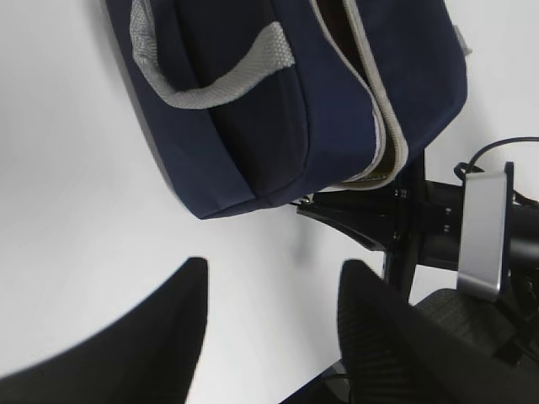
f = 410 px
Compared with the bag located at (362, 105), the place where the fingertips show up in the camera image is lower.
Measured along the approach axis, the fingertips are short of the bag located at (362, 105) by 103 millimeters.
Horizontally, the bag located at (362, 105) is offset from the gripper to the right.
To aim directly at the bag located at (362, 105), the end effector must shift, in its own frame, up.
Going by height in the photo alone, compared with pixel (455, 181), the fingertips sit lower.
